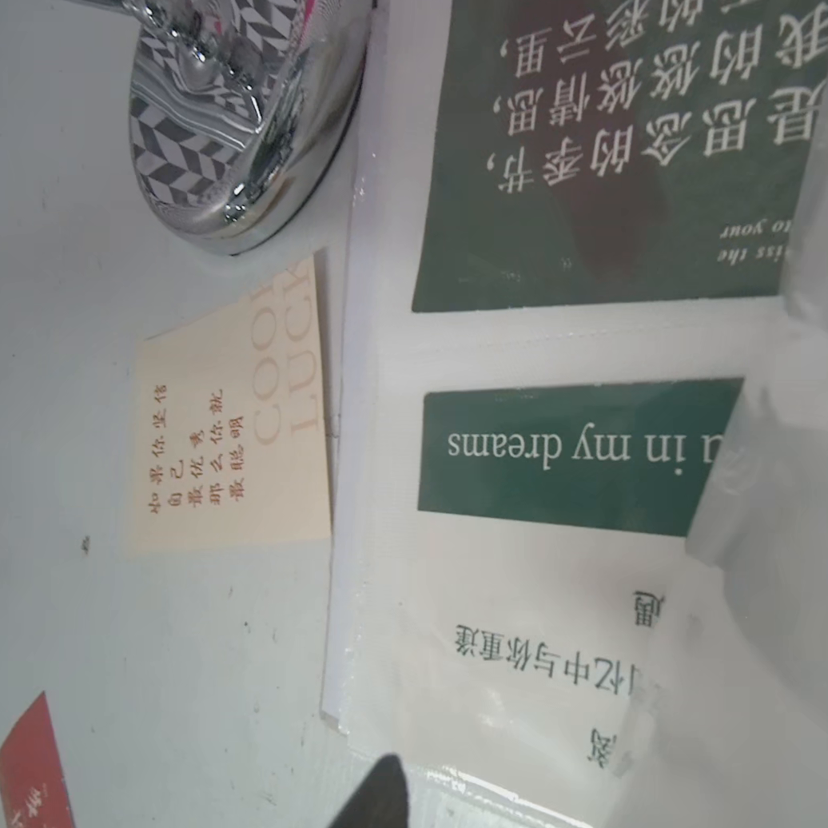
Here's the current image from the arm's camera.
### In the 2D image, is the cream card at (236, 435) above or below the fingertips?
above

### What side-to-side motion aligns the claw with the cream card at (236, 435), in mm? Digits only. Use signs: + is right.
-120

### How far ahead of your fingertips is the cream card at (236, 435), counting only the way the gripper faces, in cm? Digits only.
16.1

